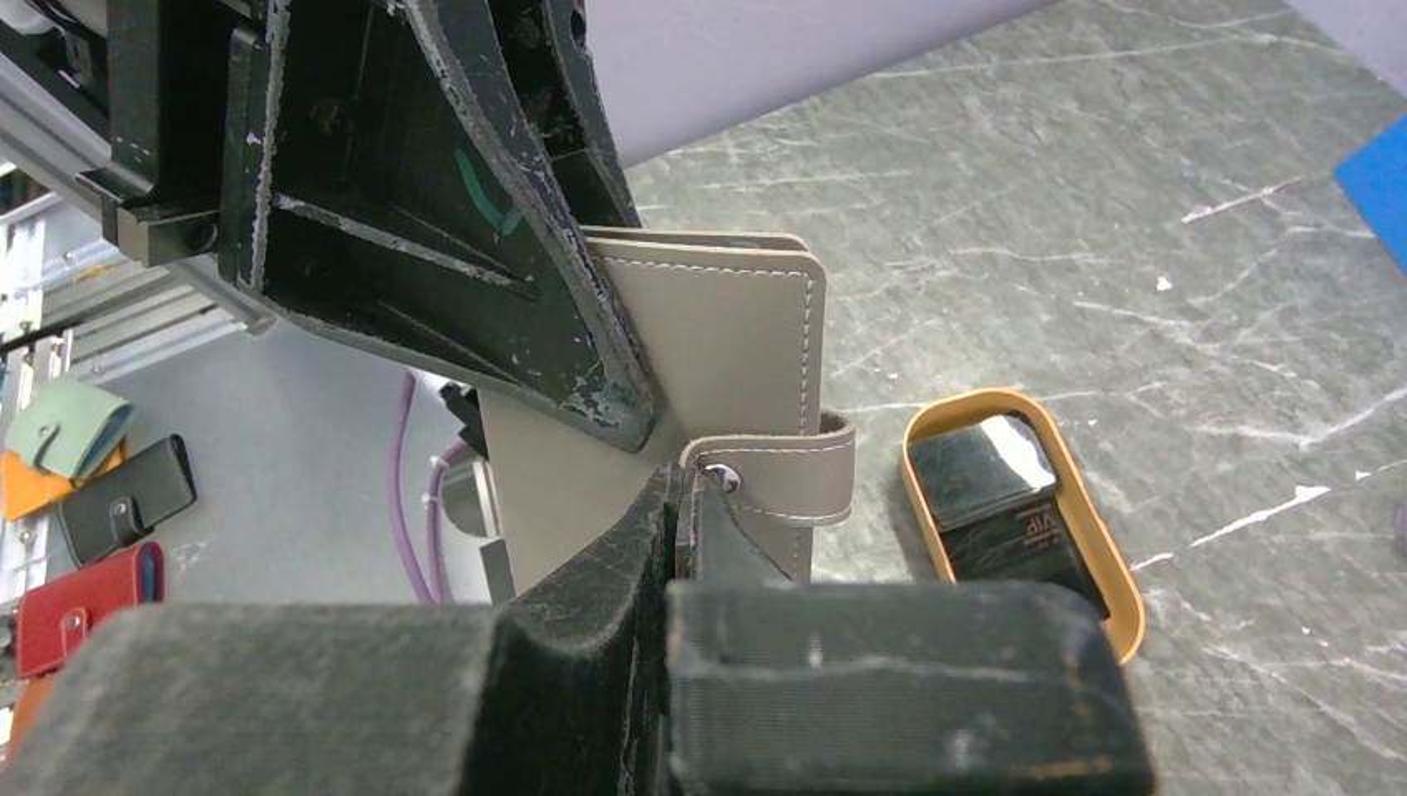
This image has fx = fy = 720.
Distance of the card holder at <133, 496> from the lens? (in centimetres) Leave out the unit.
60.8
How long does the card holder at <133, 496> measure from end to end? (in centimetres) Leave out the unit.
11.1
